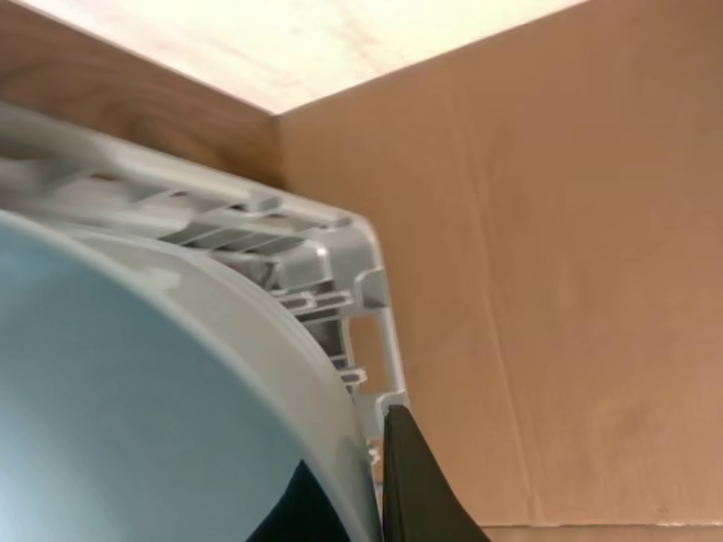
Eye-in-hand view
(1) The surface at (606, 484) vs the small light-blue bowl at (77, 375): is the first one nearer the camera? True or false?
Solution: false
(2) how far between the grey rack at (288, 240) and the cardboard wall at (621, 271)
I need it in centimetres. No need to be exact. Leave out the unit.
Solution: 25
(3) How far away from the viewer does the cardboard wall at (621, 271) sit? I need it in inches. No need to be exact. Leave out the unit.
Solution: 14
